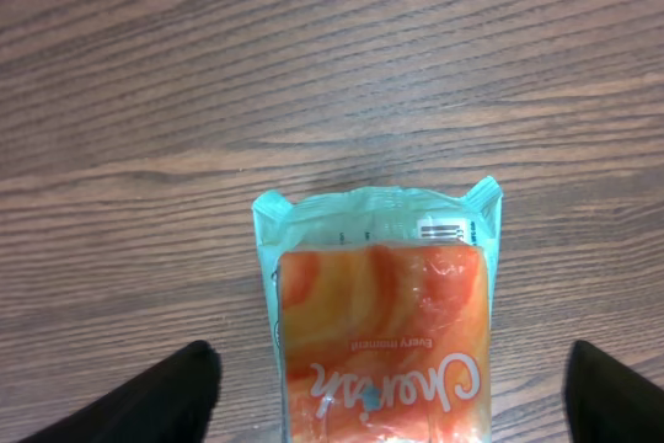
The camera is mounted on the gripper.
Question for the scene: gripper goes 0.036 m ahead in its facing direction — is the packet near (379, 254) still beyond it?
No
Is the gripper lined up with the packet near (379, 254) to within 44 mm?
Yes
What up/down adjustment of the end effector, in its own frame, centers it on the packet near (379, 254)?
0.022 m up
